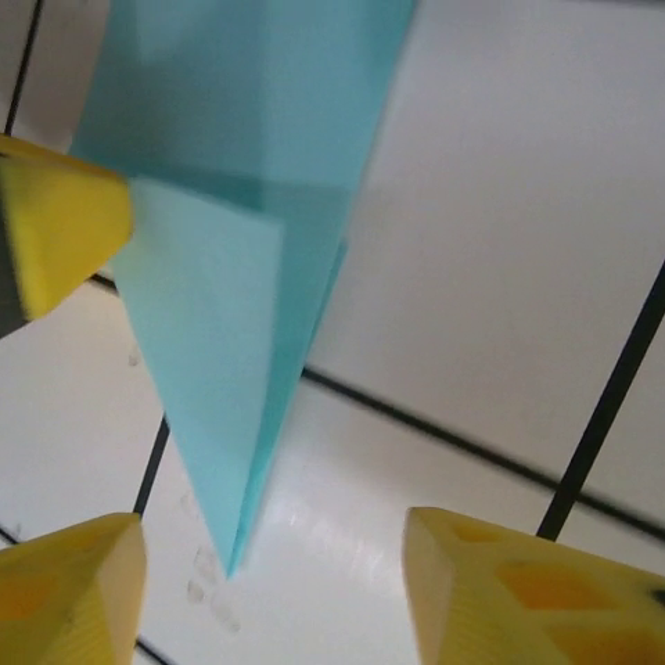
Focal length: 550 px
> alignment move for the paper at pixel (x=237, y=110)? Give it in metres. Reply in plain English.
Move 0.009 m left and 0.061 m up to align with the paper at pixel (x=237, y=110).
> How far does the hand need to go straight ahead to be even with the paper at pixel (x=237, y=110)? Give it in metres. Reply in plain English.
It's 0.095 m.
